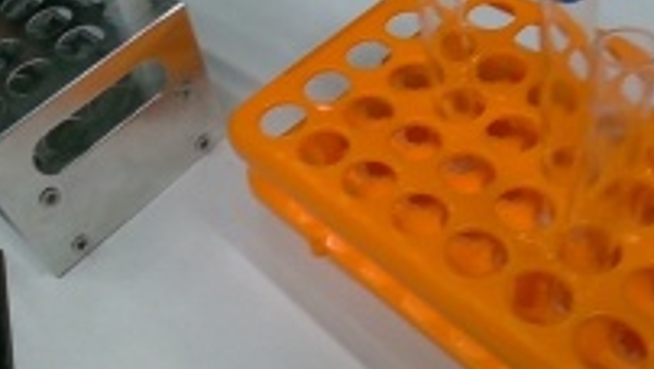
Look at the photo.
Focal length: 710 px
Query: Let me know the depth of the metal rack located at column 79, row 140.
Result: 274 mm
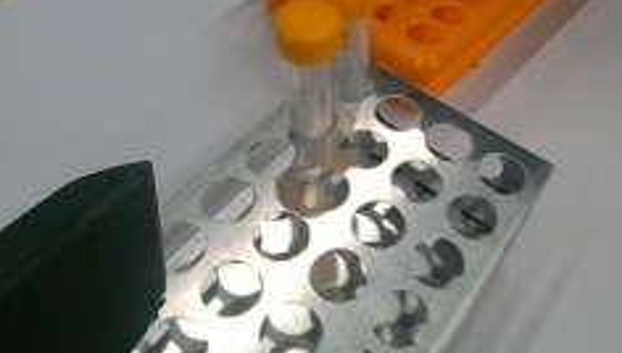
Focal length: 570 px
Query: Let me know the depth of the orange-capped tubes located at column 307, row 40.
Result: 174 mm
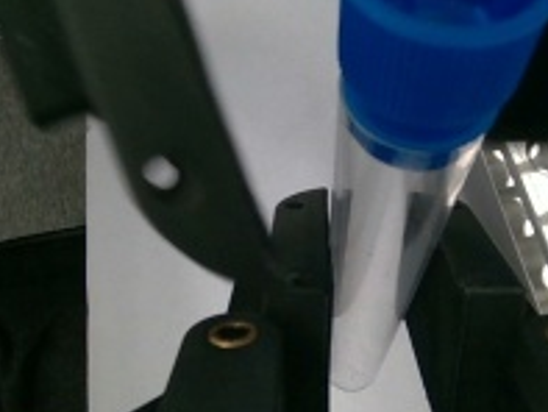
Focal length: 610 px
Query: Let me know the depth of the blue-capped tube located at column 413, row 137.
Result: 50 mm
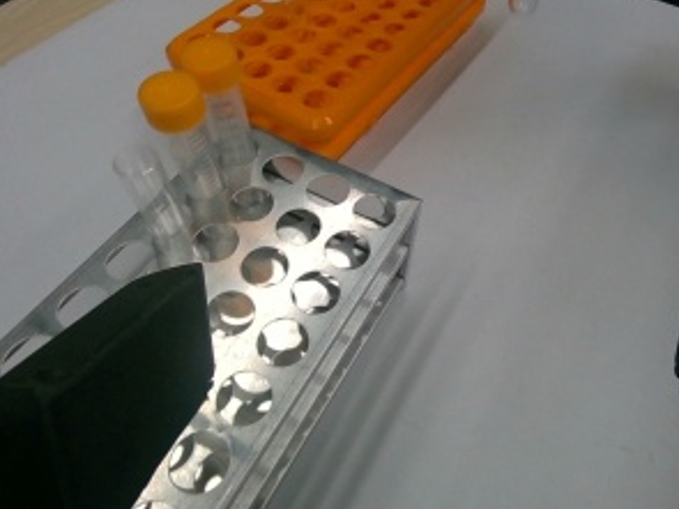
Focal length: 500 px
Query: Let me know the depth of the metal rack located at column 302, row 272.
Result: 201 mm
